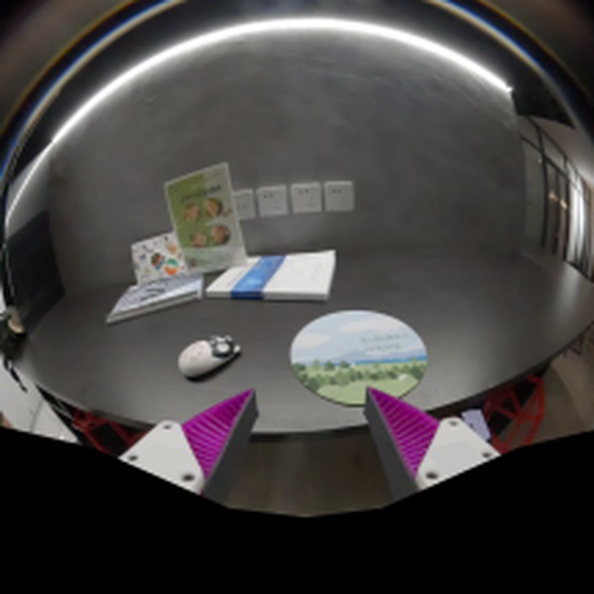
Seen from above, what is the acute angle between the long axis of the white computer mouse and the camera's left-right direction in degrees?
41 deg

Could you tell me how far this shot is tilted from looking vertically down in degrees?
63 deg

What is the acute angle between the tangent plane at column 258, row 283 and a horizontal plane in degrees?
2 deg

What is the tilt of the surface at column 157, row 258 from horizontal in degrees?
73 deg

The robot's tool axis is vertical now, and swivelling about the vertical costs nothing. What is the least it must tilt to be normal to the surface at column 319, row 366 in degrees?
1 deg

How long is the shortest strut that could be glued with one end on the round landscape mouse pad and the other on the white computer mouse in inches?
3 inches

